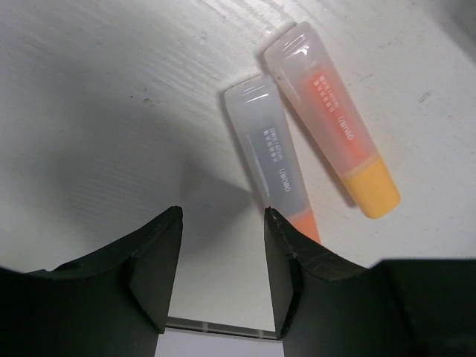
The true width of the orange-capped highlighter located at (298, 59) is 23 mm.
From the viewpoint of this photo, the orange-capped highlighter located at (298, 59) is 119 mm away.
